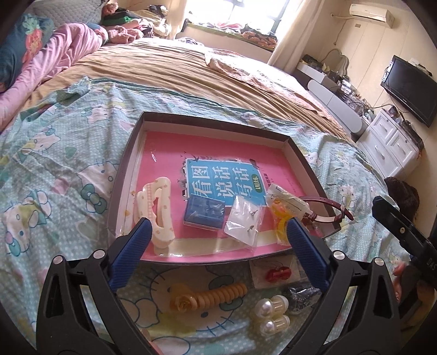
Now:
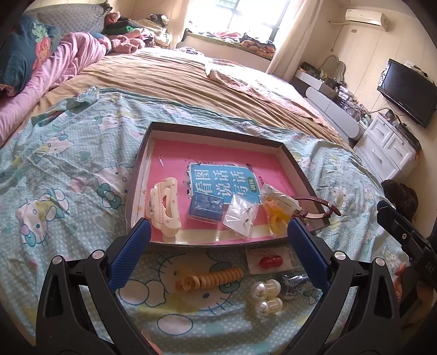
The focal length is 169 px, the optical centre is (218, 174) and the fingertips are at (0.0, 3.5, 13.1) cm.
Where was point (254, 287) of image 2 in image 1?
[259, 306]
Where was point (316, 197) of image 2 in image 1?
[327, 199]
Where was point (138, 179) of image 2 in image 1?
[126, 178]
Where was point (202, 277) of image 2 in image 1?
[199, 296]
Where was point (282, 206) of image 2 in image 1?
[291, 209]
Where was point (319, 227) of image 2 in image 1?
[330, 232]
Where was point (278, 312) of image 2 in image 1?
[284, 329]
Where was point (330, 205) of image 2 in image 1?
[342, 208]
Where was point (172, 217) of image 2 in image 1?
[164, 227]
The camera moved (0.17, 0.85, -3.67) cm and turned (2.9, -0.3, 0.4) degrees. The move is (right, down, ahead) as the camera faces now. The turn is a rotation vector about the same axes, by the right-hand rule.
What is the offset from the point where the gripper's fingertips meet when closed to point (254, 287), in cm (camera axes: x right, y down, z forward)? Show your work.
Match in image 1: (259, 306)
Lens distortion: too large to triangulate
Depth by eye: about 15.4 cm
Right of the camera: about 4.0 cm
Down from the camera: about 12.7 cm
Offset = (right, down, depth) - fingertips = (4.0, 12.7, 15.4) - (0.0, 3.5, 13.1) = (4.0, 9.2, 2.3) cm
Would the fingertips close on that exact spot? no
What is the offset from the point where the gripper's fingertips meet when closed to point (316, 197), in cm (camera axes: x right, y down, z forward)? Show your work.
Match in image 1: (327, 199)
Lens distortion: too large to triangulate
Depth by eye: about 24.8 cm
Right of the camera: about 16.7 cm
Down from the camera: about 4.0 cm
Offset = (right, down, depth) - fingertips = (16.7, 4.0, 24.8) - (0.0, 3.5, 13.1) = (16.7, 0.5, 11.7) cm
Would the fingertips close on that exact spot? no
